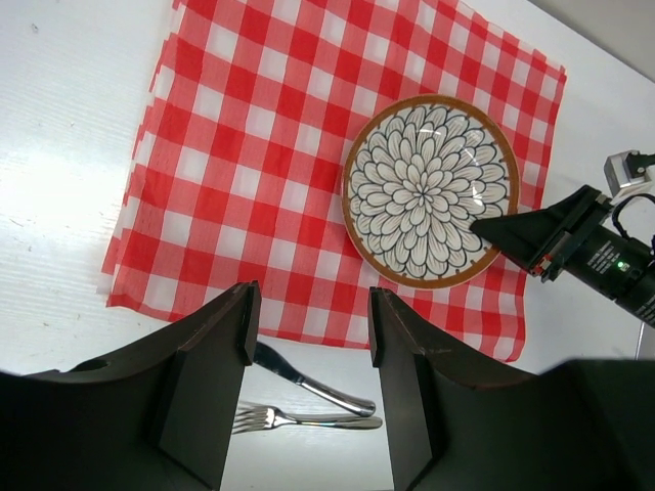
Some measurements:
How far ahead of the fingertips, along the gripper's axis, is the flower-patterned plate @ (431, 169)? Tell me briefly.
Approximately 280 millimeters.
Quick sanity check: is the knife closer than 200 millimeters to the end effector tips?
No
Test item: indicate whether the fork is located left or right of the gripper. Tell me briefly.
Left!
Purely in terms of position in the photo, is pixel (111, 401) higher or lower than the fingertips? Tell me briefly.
In the photo, pixel (111, 401) appears lower than the fingertips.
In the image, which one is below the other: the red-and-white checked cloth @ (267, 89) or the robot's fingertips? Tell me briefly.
The robot's fingertips appear below the red-and-white checked cloth @ (267, 89) in the image.
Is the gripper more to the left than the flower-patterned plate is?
Yes
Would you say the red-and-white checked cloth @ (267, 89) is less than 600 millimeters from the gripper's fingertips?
Yes
